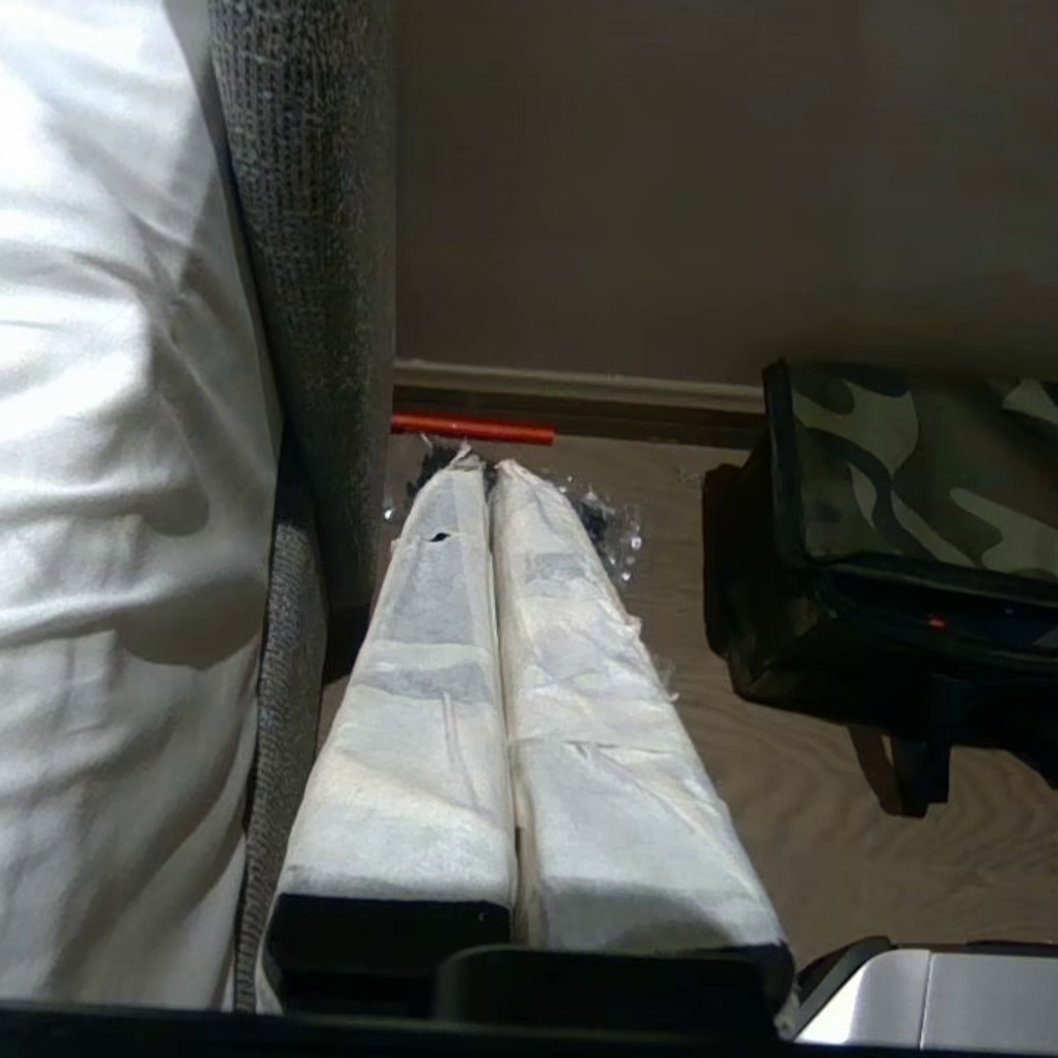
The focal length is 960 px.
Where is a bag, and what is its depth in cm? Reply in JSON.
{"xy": [977, 570], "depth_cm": 65.2}
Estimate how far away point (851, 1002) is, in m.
0.462
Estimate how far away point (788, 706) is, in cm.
79.1
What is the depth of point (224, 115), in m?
0.316
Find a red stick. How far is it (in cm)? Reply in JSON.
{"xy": [448, 423], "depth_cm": 90.6}
